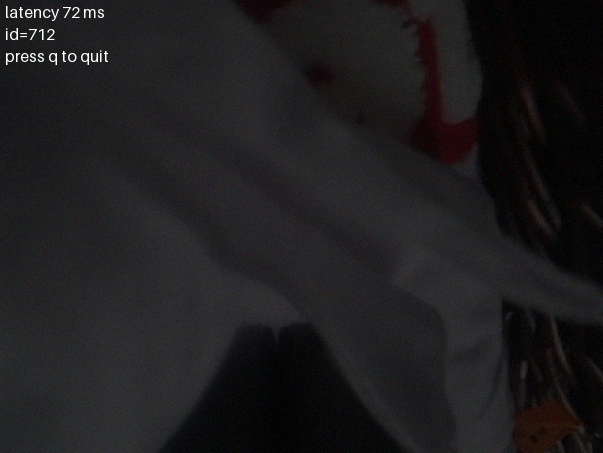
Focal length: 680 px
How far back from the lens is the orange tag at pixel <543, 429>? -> 24.1 cm
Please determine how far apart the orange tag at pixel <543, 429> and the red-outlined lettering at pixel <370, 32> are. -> 16.4 cm
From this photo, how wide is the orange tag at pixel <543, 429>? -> 1.6 cm
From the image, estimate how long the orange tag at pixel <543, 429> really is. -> 2.4 cm
